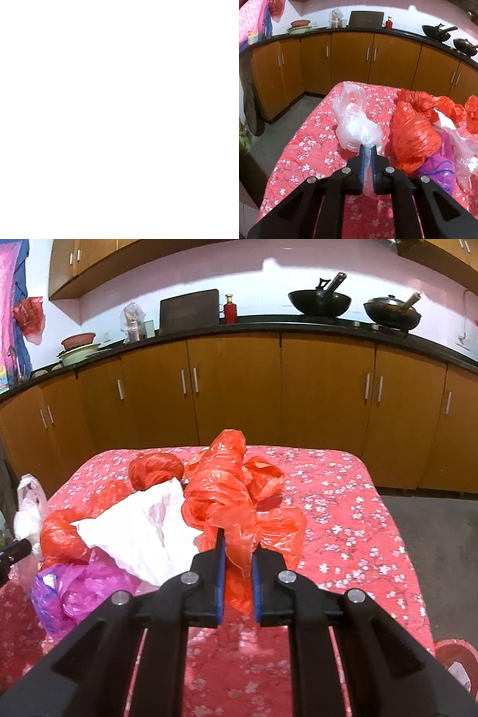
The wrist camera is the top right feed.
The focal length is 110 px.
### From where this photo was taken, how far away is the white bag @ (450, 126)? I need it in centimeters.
About 13.3 centimeters.

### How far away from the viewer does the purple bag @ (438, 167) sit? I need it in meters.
About 0.089 meters.

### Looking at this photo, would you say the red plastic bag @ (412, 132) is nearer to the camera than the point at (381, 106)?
Yes.

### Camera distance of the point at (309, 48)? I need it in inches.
About 34.7 inches.

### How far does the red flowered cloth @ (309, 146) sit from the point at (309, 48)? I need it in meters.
About 1.107 meters.

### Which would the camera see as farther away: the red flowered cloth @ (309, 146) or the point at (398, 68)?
The point at (398, 68).

